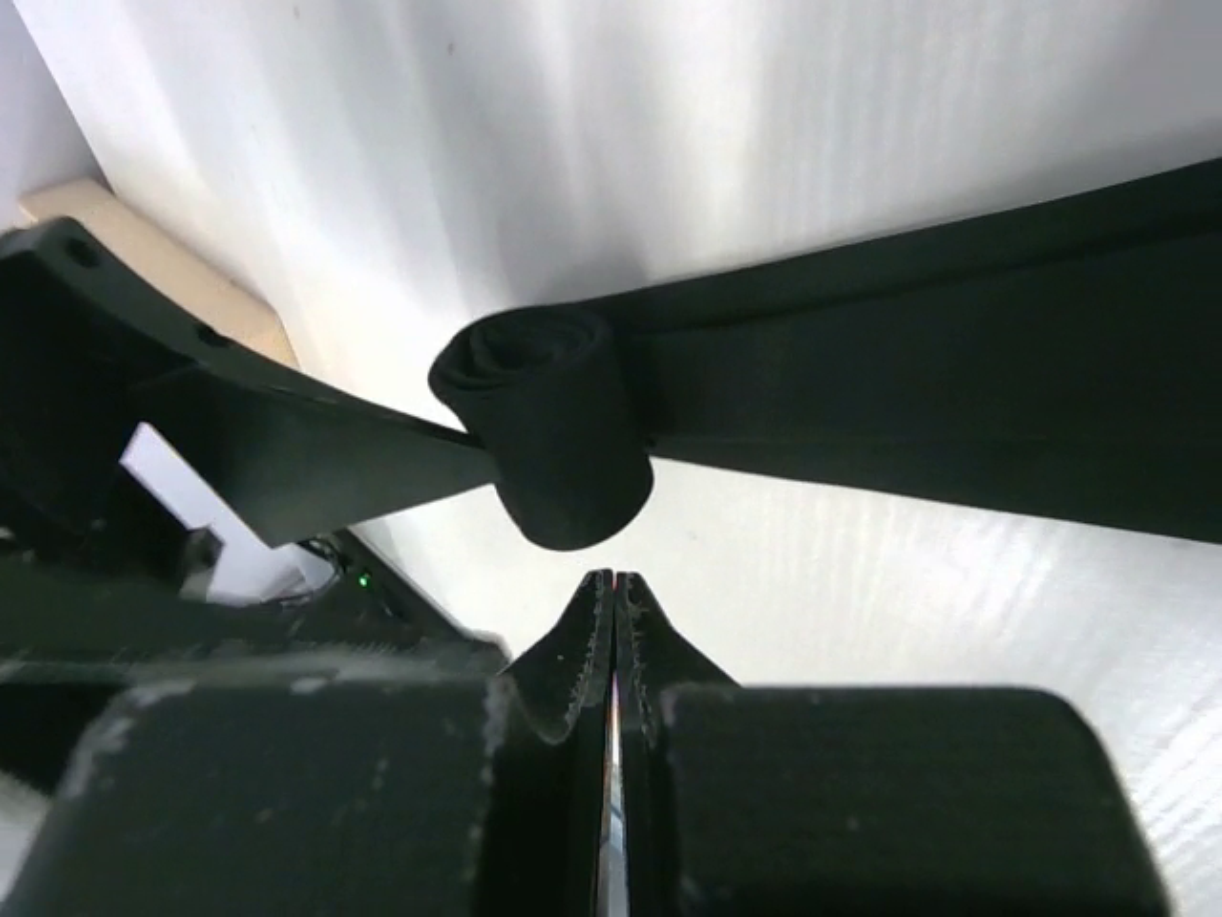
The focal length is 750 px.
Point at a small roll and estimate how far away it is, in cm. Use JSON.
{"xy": [527, 377], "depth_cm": 17.8}
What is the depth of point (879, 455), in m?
0.16
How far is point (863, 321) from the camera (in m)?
0.15
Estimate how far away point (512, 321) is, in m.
0.21
